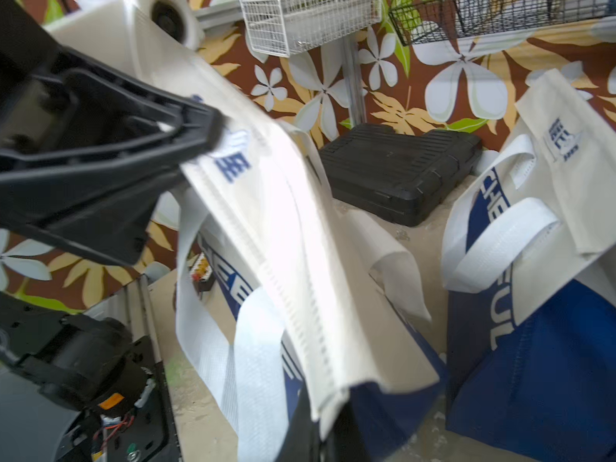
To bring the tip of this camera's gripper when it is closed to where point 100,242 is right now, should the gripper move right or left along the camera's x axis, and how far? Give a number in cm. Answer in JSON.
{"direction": "left", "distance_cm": 9.7}

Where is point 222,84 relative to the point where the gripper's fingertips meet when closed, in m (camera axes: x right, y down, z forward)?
(-0.043, -0.111, 0.021)

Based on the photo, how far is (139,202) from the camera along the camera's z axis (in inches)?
4.11

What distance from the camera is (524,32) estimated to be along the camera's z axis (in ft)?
1.393

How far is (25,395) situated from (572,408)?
0.540 m

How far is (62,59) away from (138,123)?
3.3 cm

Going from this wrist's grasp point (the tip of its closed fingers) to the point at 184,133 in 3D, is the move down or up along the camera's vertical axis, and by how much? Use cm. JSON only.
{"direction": "up", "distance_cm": 8.3}

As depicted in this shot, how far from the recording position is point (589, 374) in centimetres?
16.8

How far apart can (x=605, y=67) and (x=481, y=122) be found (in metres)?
0.193

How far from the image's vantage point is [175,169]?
3.79 inches

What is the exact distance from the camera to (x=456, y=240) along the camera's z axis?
0.880ft

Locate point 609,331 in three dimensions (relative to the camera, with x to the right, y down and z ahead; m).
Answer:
(0.182, 0.057, 0.147)

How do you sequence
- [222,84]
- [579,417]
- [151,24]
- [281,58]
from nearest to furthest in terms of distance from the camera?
[222,84] → [151,24] → [579,417] → [281,58]

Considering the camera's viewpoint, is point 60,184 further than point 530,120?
No

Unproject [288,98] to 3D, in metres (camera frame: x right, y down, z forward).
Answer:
(-0.050, -0.328, 0.692)

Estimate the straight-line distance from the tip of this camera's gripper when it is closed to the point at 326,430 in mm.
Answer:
32

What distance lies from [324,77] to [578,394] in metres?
0.771

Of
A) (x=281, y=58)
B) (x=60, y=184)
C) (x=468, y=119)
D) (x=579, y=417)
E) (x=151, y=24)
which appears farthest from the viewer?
(x=281, y=58)

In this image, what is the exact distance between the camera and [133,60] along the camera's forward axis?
14.6 centimetres

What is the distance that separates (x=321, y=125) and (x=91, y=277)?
0.672 metres

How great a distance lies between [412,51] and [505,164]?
49.5cm

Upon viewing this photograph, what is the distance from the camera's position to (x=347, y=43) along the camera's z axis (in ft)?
2.309

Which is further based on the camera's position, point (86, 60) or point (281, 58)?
point (281, 58)

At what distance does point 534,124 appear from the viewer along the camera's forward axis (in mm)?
196

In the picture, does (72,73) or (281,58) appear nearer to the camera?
(72,73)

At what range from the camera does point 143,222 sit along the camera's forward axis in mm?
141

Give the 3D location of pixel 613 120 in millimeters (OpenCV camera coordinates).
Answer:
(488, -164, 388)
